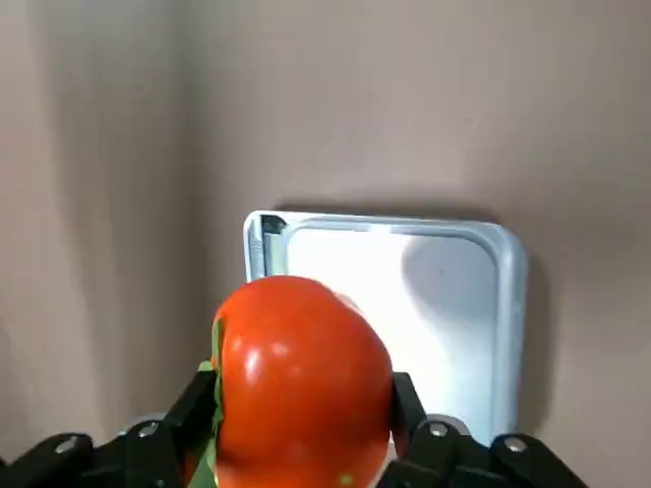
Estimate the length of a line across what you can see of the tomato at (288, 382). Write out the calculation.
Actual size ≈ 5.9 cm
Edge pixels: (222, 382), (392, 382)
Apparent size = 392 − 222 = 170 px
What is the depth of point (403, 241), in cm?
22.0
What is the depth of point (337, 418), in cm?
12.6
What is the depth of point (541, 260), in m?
0.214
